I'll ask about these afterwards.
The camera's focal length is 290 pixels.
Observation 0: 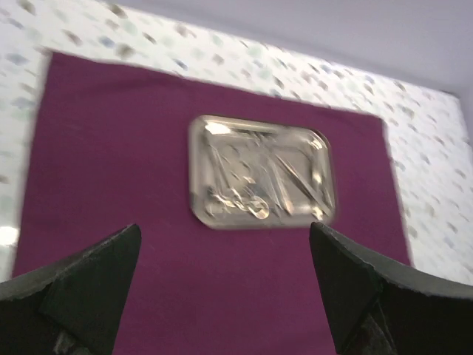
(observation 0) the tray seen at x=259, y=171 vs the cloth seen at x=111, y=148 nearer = the cloth
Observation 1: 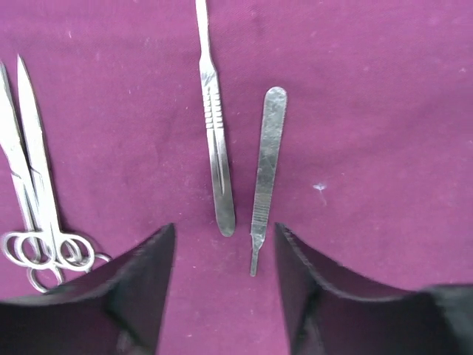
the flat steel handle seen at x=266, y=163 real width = 0.01 metres
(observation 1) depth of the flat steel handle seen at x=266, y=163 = 0.17 metres
